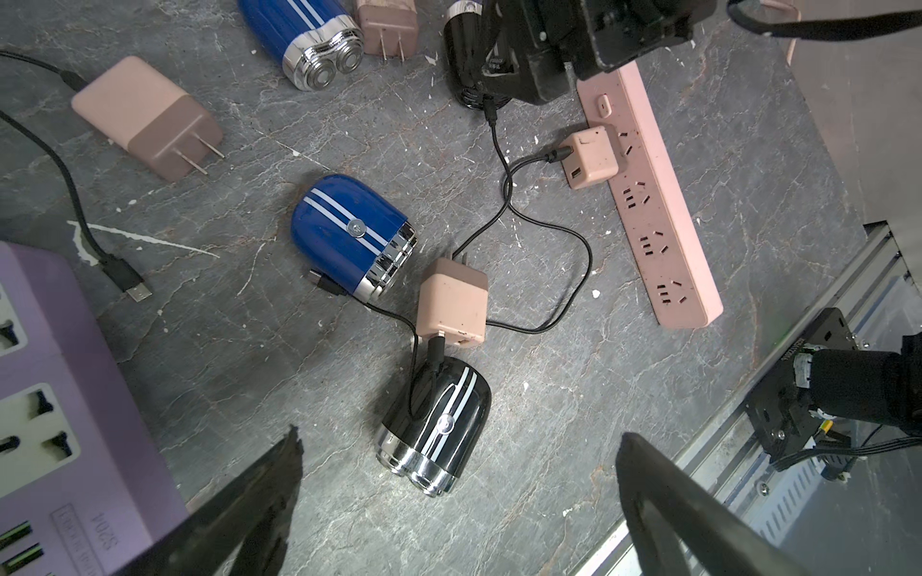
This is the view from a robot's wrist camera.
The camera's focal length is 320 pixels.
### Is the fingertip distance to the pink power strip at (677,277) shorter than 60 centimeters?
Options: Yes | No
Yes

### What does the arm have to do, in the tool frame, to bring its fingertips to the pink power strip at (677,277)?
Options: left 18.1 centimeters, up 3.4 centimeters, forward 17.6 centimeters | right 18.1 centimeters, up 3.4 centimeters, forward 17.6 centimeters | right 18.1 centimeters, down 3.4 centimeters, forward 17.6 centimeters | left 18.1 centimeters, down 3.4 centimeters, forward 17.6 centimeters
right 18.1 centimeters, down 3.4 centimeters, forward 17.6 centimeters

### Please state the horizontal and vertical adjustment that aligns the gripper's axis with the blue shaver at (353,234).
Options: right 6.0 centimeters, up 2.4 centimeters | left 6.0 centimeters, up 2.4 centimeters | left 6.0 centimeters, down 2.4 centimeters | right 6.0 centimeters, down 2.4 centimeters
left 6.0 centimeters, up 2.4 centimeters

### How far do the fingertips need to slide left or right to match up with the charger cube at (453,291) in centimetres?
left 0.4 centimeters

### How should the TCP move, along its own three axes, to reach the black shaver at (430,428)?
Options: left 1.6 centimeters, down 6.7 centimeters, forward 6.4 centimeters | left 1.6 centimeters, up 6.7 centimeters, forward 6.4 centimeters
left 1.6 centimeters, down 6.7 centimeters, forward 6.4 centimeters

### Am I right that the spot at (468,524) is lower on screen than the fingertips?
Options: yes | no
yes

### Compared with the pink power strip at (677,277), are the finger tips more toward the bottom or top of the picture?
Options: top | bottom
bottom

